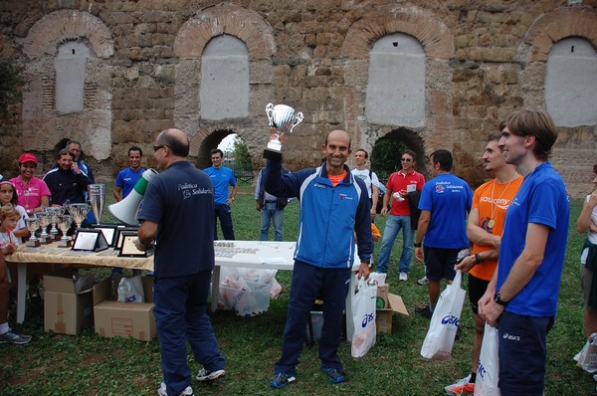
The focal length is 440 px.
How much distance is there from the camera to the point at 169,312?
10.1 feet

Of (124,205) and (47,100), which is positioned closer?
(124,205)

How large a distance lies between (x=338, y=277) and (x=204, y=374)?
1.27 m

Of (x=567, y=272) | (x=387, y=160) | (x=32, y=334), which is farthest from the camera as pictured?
(x=387, y=160)

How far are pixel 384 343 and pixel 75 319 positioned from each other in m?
2.93

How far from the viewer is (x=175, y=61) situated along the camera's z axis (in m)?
14.1

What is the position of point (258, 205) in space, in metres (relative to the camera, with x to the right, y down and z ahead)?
(-0.68, 0.13, 7.45)

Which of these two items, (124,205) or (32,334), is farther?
(32,334)

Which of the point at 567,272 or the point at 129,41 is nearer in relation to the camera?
the point at 567,272

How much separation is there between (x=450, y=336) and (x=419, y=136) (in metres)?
11.3

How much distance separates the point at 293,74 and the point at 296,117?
34.8ft

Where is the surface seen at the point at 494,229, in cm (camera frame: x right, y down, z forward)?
(142, 23, 323)

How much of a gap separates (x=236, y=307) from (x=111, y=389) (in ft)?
5.49

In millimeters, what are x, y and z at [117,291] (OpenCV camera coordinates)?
(-1837, 946, 4516)

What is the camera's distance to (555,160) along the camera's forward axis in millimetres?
13656

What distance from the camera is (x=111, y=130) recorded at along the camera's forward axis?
47.4 ft

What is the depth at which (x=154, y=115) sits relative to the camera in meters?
14.1

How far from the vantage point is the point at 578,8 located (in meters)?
13.3

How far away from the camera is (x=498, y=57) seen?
13.4m

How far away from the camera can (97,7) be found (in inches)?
558

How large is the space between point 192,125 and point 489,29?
958 cm

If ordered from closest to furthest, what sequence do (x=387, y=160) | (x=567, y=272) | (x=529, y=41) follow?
(x=567, y=272), (x=529, y=41), (x=387, y=160)

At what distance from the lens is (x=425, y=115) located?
13727 mm
